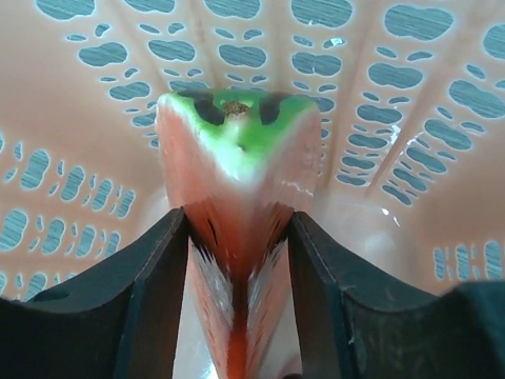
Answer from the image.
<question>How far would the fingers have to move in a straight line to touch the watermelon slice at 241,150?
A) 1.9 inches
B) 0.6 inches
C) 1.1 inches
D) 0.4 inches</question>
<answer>A</answer>
